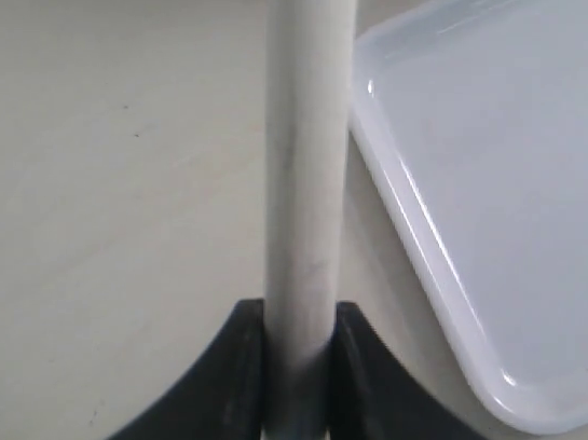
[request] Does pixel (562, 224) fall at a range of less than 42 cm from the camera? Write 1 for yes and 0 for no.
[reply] 1
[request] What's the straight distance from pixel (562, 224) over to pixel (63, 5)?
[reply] Approximately 280 mm.
